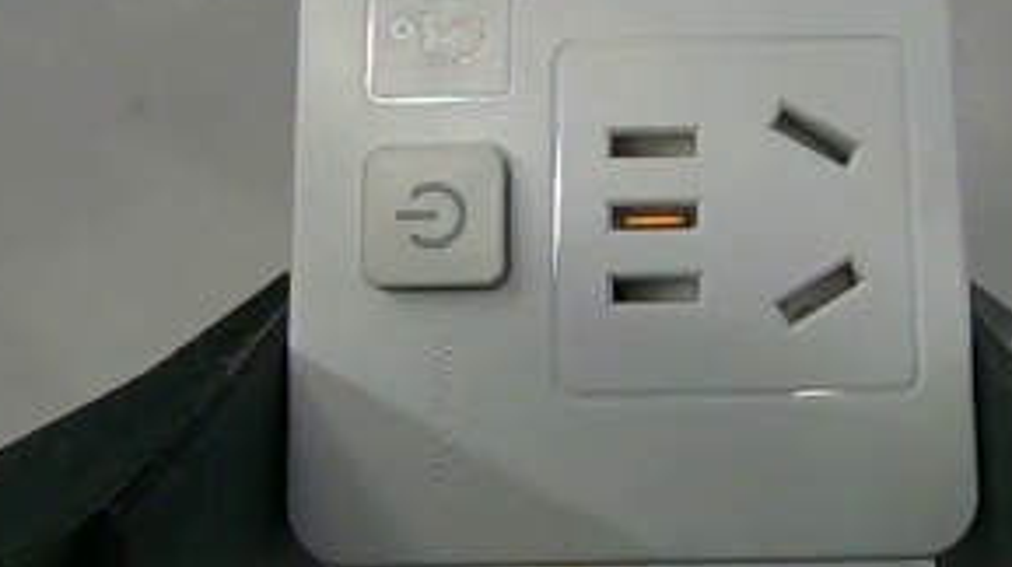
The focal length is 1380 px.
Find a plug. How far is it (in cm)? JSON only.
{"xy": [632, 288], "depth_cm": 11.7}
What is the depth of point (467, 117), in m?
0.118
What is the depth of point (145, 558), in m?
0.086
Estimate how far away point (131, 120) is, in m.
0.349
